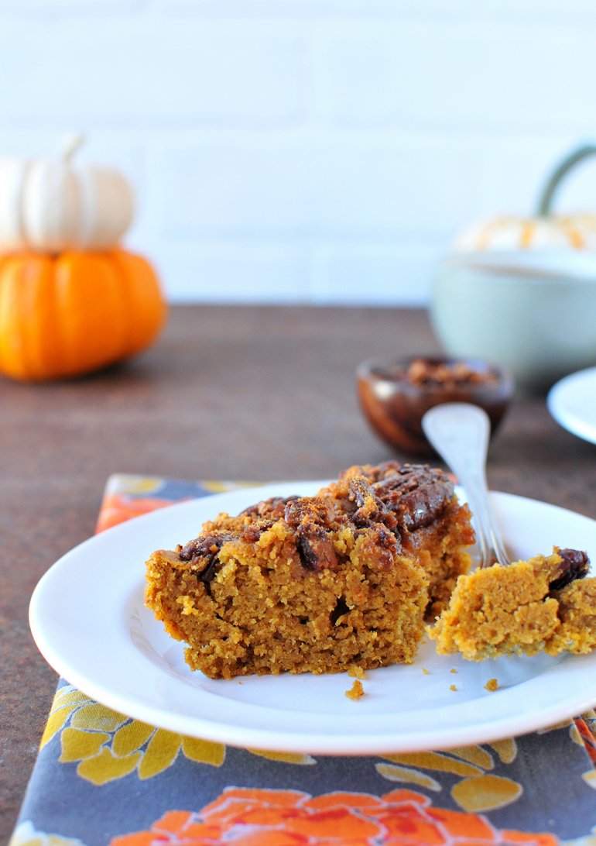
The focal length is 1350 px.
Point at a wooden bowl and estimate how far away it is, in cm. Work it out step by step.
Location: (425, 391)
Opposite edges: (361, 404), (513, 383)
Size in pixels = sqrt((513 - 361)**2 + (404 - 383)**2) = 153 px
Physical size ~ 5.9 cm
Distance from the camera = focal length * physical size / size in pixels = 1350 * 5.9 / 153 = 52.1 cm
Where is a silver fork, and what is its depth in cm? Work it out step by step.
Location: (467, 467)
Opposite edges: (449, 403), (500, 563)
Size in pixels = sqrt((500 - 449)**2 + (563 - 403)**2) = 168 px
Physical size ~ 5.8 cm
Distance from the camera = focal length * physical size / size in pixels = 1350 * 5.8 / 168 = 46.6 cm
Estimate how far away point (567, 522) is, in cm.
40.3
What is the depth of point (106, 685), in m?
0.321
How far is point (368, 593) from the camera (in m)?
0.362
